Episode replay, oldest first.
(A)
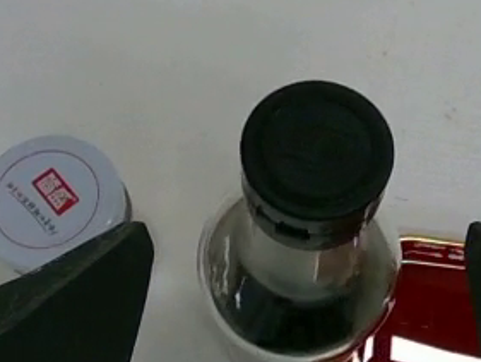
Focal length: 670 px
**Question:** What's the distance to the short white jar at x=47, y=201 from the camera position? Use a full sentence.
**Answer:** From the viewpoint of this photo, the short white jar at x=47, y=201 is 0.296 m away.

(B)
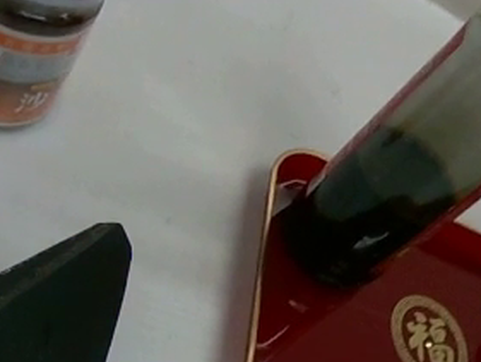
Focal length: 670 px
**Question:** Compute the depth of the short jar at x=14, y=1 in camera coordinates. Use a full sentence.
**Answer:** The short jar at x=14, y=1 is at a depth of 0.258 m.

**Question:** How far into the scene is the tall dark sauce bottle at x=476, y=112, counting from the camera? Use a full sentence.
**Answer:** From the lens, the tall dark sauce bottle at x=476, y=112 is about 0.261 m away.

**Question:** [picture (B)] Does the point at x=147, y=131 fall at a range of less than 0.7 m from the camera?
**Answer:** yes

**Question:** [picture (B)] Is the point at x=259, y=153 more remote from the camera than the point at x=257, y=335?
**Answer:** yes

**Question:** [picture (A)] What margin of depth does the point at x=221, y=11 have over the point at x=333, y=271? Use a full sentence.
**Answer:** Relative to the camera, the point at x=221, y=11 is deeper than the point at x=333, y=271 by 0.270 m.

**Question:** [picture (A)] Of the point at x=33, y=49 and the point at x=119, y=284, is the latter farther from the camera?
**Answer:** no

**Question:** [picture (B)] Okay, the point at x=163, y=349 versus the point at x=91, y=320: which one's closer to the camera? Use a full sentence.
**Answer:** Between the point at x=163, y=349 and the point at x=91, y=320, the one closer to the camera is the point at x=91, y=320.

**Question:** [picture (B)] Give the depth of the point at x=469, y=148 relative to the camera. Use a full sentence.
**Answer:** The photo places the point at x=469, y=148 at a depth of 0.270 m.

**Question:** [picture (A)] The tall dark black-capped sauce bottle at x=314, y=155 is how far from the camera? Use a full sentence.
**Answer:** From the lens, the tall dark black-capped sauce bottle at x=314, y=155 is about 0.134 m away.

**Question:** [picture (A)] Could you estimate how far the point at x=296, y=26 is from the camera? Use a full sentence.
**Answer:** The point at x=296, y=26 appears at a camera distance of 0.437 m.

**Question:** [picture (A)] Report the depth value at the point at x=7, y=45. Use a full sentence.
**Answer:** Seen from the camera, the point at x=7, y=45 lies at a depth of 0.439 m.

